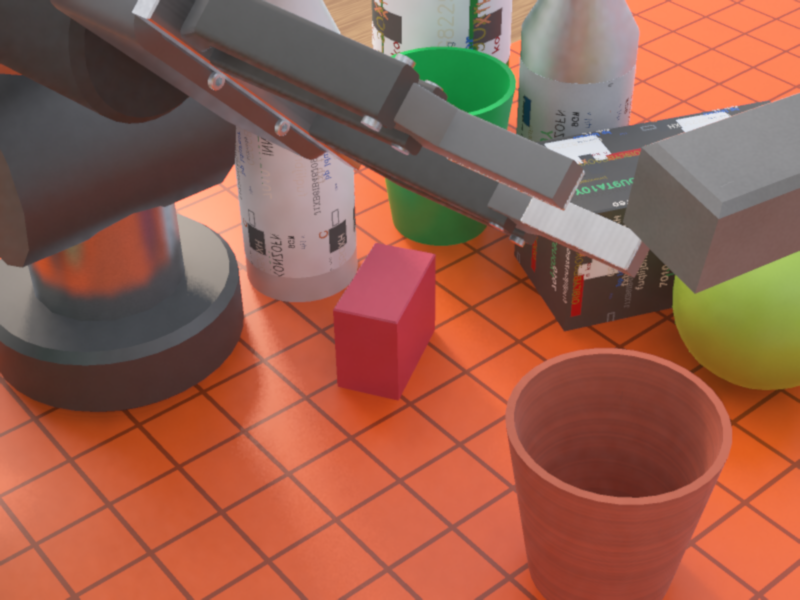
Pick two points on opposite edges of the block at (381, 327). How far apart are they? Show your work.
Actual size ≈ 6.7 cm
Edge pixels: (367, 393), (400, 248)
Apparent size = √((400 − 367)² + (393 − 248)²) = 149 px
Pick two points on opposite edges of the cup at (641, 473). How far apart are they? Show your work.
Actual size ≈ 7.0 cm
Edge pixels: (513, 473), (720, 473)
Apparent size = 720 − 513 = 207 px
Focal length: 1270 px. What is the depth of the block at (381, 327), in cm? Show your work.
Depth = focal length × actual size ÷ apparent size = 1270 × 6.7 ÷ 149 = 57.1 cm
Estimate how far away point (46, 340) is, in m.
0.546
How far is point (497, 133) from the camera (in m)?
0.274
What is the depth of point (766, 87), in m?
0.782
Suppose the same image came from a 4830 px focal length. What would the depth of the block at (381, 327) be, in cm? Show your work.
Depth = focal length × actual size ÷ apparent size = 4830 × 6.7 ÷ 149 = 217.2 cm
